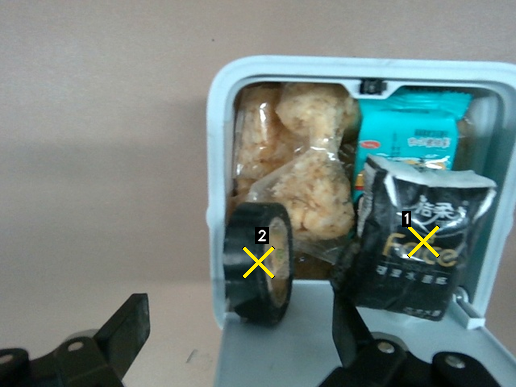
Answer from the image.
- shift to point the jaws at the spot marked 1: 8.5 cm to the right; 4.3 cm up.
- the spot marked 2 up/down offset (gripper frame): 3.4 cm up.
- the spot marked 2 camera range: 14.3 cm.
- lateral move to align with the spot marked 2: 0.9 cm to the right.
